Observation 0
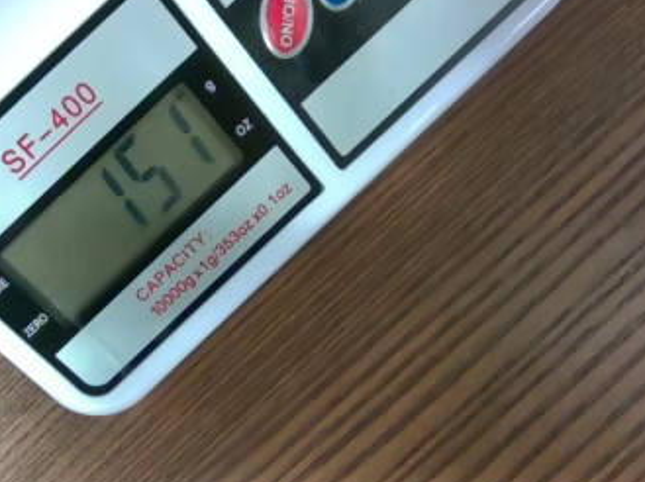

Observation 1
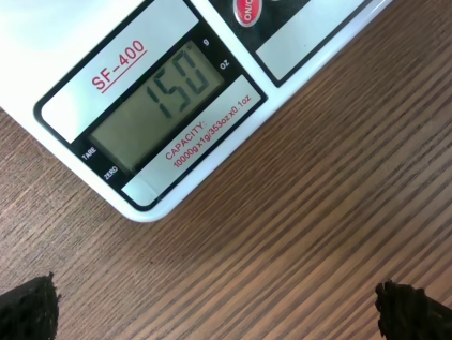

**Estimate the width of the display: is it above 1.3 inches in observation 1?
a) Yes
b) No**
b)

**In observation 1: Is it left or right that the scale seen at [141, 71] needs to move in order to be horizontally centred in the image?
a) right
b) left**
a)

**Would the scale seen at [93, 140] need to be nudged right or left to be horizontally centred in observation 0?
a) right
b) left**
a)

